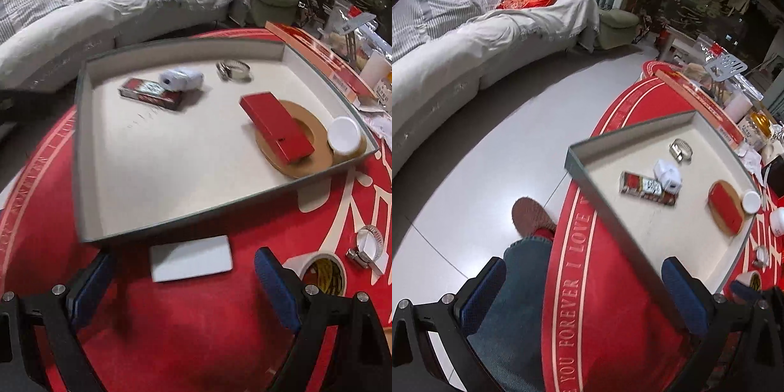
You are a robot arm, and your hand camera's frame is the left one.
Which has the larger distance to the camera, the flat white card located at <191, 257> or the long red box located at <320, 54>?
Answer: The long red box, by depth.
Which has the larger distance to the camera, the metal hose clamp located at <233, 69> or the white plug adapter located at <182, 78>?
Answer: The metal hose clamp, by depth.
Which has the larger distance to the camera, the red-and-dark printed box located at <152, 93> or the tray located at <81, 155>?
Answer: The red-and-dark printed box, by depth.
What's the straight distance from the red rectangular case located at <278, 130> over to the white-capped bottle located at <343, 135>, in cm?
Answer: Around 6.6 cm, point to point.
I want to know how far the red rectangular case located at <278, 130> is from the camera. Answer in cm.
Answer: That's 13.0 cm.
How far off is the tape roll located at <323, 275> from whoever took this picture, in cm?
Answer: The camera is 11.0 cm from the tape roll located at <323, 275>.
